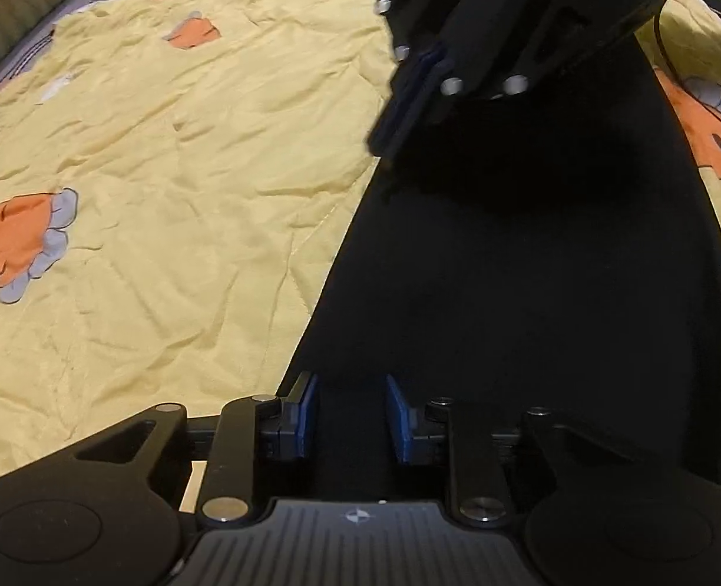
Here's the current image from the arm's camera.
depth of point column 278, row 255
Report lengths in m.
0.202
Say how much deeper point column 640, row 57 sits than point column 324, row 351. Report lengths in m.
0.040
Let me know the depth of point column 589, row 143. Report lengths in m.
0.189
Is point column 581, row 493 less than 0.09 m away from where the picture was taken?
Yes
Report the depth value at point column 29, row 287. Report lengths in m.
0.237
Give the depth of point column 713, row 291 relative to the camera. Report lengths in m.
0.140
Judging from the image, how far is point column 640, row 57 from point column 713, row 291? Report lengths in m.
0.170
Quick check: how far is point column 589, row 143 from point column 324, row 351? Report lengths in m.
0.160
